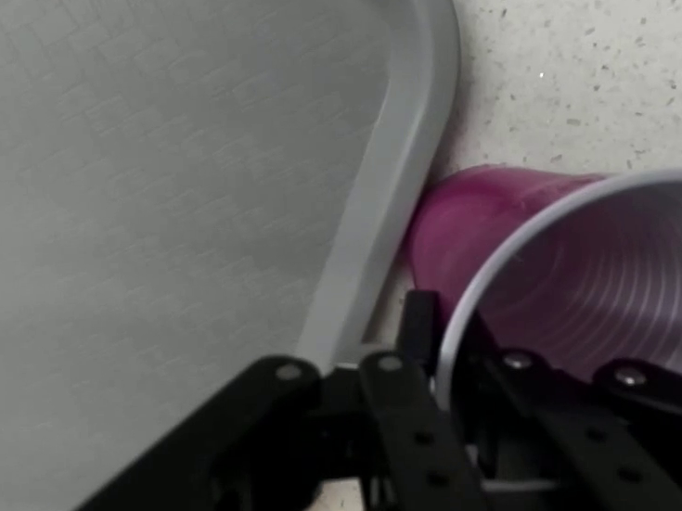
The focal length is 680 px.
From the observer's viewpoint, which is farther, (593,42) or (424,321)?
(593,42)

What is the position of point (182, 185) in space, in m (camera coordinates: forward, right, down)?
(0.244, -0.058, -0.025)

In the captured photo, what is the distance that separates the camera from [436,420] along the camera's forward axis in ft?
0.338

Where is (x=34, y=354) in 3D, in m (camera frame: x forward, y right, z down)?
(0.263, -0.122, 0.039)

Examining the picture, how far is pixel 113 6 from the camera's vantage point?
22.3cm

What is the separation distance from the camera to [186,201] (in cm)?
24.6

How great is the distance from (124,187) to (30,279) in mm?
53

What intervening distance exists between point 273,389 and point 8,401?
200mm

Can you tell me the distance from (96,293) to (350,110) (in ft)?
0.389

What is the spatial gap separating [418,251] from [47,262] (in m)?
0.139

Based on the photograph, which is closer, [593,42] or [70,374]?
[593,42]

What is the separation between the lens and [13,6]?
22.1 centimetres

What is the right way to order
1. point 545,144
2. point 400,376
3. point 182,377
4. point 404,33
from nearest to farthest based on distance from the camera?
point 400,376, point 404,33, point 545,144, point 182,377

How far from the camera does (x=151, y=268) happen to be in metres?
0.254

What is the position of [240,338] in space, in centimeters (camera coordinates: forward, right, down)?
(26.6, -4.0, 3.3)

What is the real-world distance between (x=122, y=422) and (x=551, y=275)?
179mm

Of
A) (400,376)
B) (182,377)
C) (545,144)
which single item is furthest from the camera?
(182,377)

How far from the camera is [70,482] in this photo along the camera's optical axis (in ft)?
0.933

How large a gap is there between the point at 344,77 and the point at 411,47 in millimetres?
25

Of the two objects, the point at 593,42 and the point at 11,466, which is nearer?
the point at 593,42

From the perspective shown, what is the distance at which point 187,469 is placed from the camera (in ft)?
0.313

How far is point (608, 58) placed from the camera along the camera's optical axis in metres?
0.241

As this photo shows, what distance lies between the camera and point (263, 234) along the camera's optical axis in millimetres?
252
